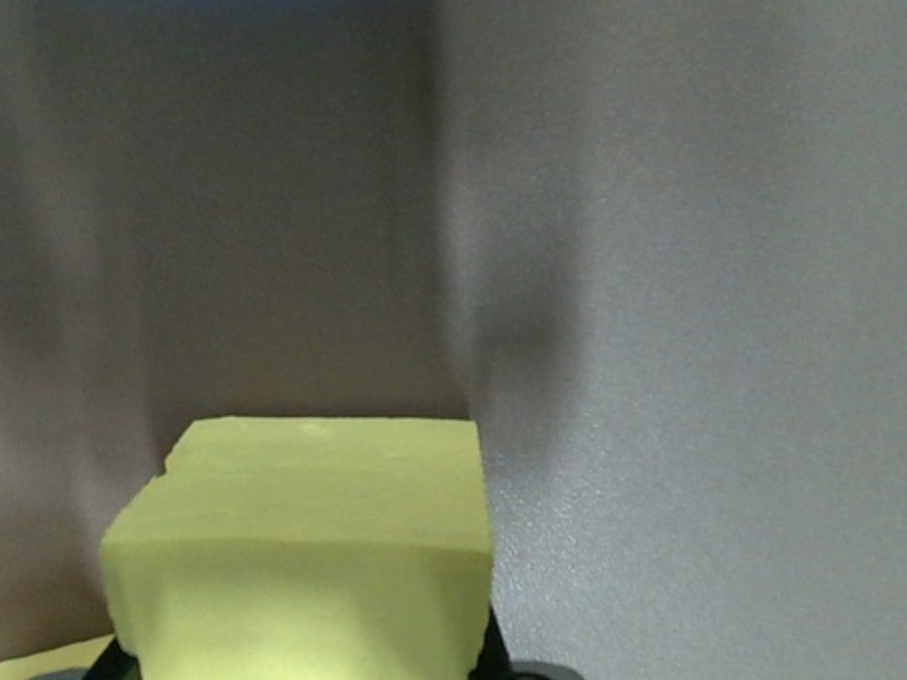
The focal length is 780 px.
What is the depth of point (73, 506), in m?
0.188
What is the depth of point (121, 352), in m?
0.180
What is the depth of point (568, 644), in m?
0.188
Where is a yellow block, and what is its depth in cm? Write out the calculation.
Location: (297, 578)
Endpoints: (113, 614), (486, 614)
Span in the image = 486 − 113 = 373 px
Real span ≈ 5.8 cm
Depth = focal length × real span ÷ span in the image = 780 × 5.8 ÷ 373 = 12.1 cm
